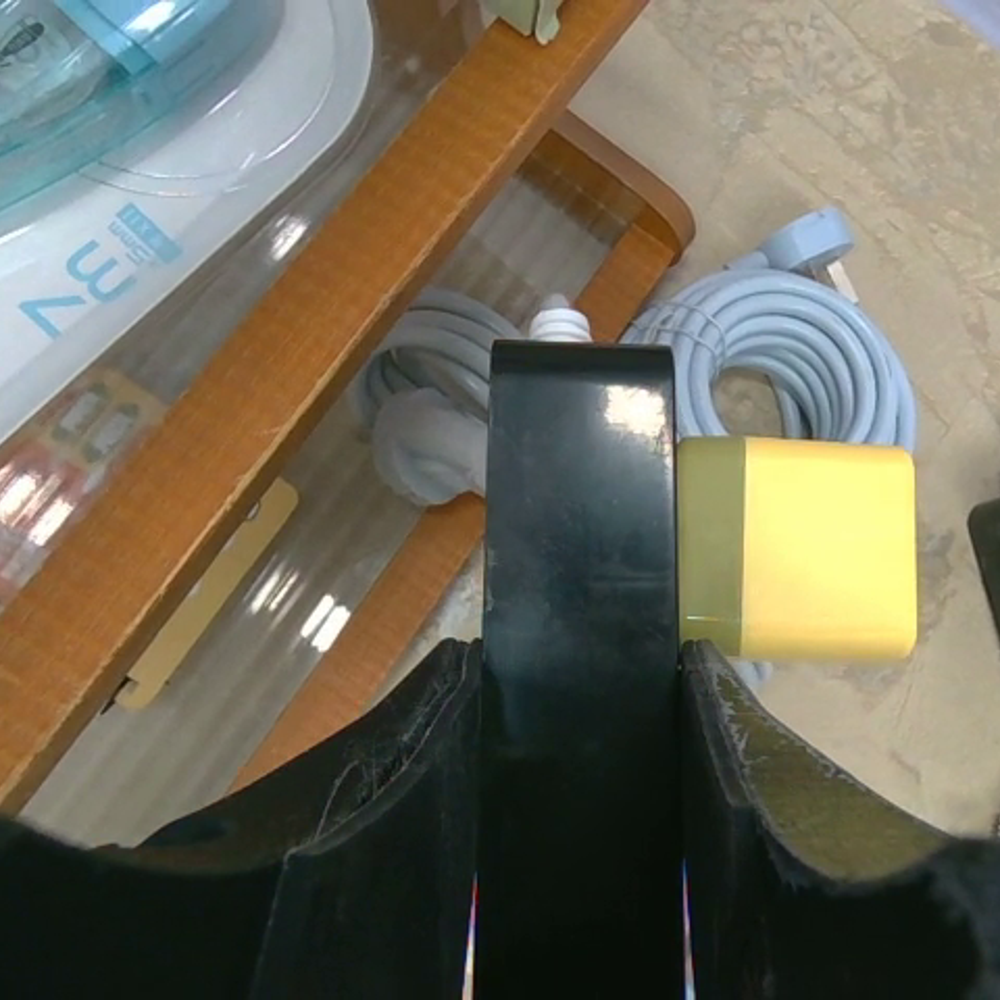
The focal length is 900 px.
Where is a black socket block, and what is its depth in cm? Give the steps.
Position in the image: (582, 480)
Edges: (486, 670), (678, 670)
Size in pixels = 678 - 486 = 192 px
True size: about 2.8 cm
Distance = focal length * true size / size in pixels = 900 * 2.8 / 192 = 13.1 cm
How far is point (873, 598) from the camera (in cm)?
16.0
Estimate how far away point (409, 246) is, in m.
0.164
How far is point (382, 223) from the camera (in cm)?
16.5
